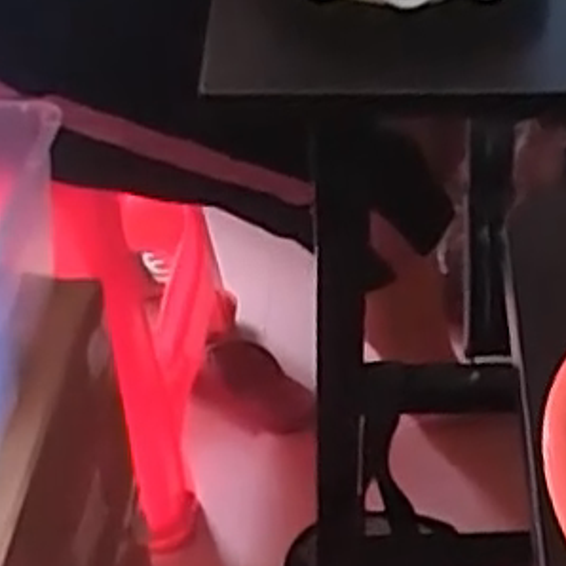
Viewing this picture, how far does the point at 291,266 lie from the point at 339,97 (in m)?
0.919

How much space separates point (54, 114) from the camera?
0.779 metres

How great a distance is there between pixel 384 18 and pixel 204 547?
82.7 centimetres

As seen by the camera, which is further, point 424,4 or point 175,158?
point 175,158

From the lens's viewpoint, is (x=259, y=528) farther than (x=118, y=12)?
Yes

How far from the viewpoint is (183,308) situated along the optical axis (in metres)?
1.365

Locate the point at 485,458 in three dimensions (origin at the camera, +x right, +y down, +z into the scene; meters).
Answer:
(0.240, 0.209, 1.318)

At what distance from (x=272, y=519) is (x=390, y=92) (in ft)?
2.773

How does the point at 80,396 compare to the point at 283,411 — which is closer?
the point at 80,396

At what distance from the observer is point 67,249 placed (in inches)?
44.45

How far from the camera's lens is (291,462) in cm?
138.4

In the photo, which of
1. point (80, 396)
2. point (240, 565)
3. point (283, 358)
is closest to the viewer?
point (80, 396)

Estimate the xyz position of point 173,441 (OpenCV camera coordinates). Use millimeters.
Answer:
(-126, 184, 1315)

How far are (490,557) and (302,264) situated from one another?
65.4cm

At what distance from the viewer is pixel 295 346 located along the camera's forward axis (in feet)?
5.233

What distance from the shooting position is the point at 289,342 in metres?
1.594

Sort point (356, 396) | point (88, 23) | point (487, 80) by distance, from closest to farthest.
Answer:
1. point (487, 80)
2. point (356, 396)
3. point (88, 23)

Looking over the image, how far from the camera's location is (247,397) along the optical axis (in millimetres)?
1442

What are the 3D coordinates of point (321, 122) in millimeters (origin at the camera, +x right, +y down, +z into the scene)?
(21, -87, 615)

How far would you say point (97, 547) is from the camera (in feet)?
2.963

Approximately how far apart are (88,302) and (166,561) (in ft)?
1.687

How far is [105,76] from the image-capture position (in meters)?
1.002

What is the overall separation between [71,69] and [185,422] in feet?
1.702
